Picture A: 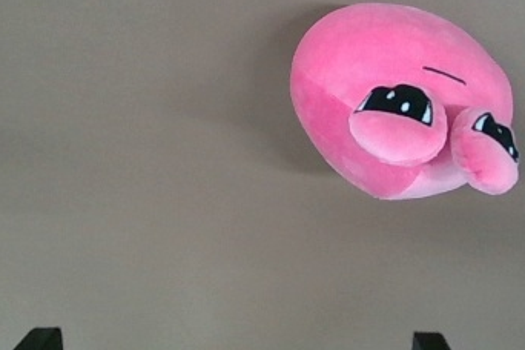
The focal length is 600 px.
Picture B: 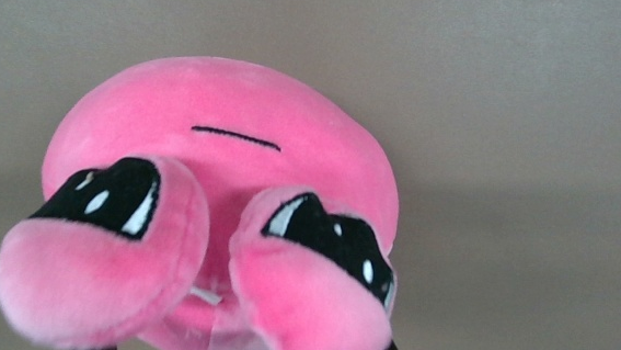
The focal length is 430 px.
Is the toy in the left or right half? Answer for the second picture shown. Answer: left
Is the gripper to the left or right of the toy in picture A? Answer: left
